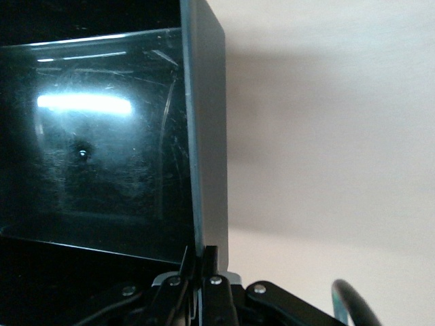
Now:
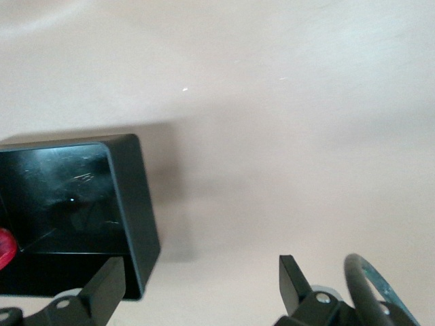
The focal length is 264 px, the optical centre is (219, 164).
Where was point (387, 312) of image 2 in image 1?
on the gripper
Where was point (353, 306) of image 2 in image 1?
on the gripper
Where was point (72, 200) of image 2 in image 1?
out of view
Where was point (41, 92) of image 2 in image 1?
out of view
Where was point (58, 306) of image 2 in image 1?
on the gripper
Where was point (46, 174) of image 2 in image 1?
out of view
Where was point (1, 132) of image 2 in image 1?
out of view
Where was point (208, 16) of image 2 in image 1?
out of view
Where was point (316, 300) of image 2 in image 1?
on the gripper
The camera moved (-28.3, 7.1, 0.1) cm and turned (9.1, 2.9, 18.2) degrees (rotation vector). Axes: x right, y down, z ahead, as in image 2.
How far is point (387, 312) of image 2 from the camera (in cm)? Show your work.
Same point in image 1: it moves with the camera, so can't triangulate
Estimated depth ≈ 9.1 cm
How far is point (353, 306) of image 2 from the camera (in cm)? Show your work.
Same point in image 1: it moves with the camera, so can't triangulate
Estimated depth ≈ 10.0 cm
